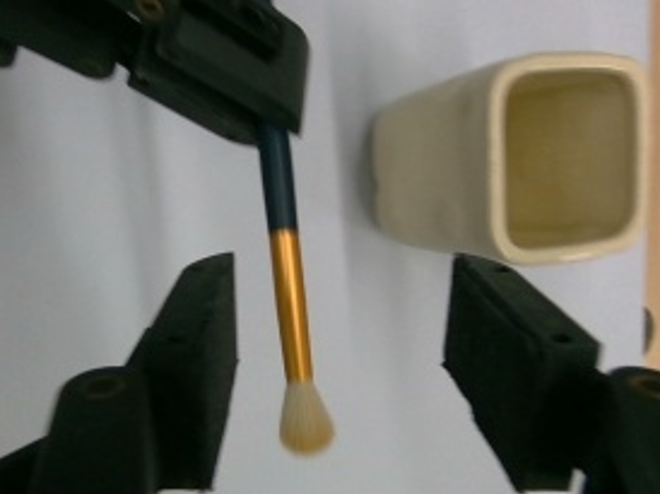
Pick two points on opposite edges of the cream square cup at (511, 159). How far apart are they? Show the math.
Physical size ≈ 12.4 cm
Endpoints: (374, 159), (646, 159)
Apparent size = 646 - 374 = 272 px
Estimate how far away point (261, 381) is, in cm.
29.4
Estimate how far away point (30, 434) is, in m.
0.260
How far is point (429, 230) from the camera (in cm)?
24.1
